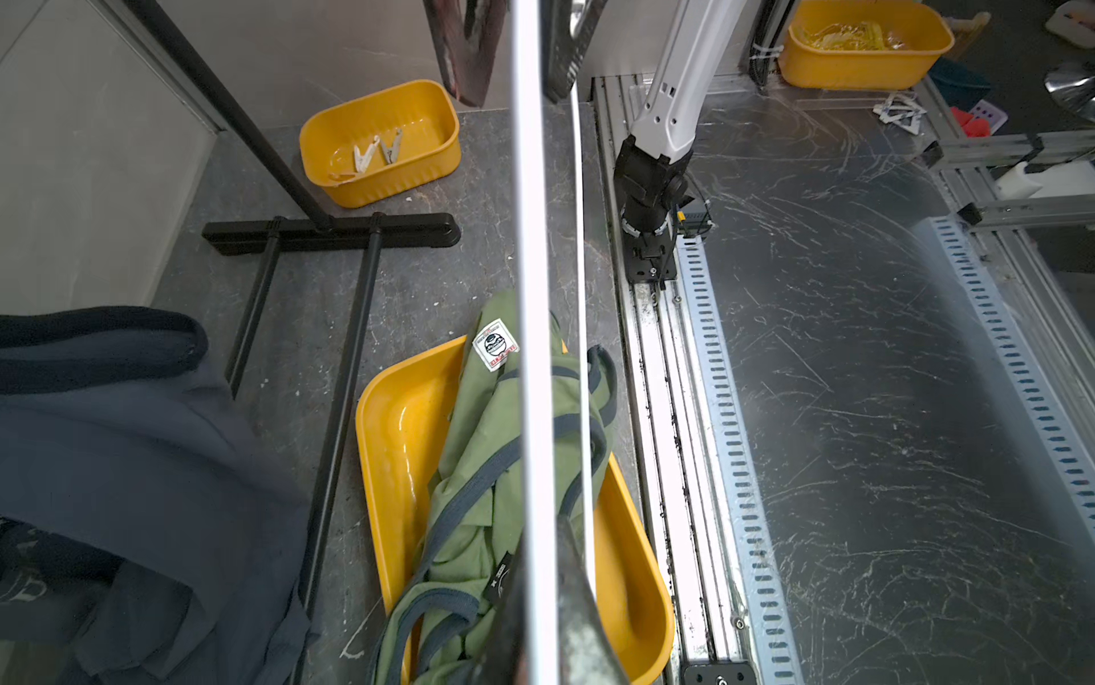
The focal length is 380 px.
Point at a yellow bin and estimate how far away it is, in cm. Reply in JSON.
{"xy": [412, 108], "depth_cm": 68.2}
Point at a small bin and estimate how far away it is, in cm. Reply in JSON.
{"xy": [842, 69], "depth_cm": 64.4}
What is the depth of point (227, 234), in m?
0.577
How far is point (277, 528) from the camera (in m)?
0.389
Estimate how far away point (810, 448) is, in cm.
45.6
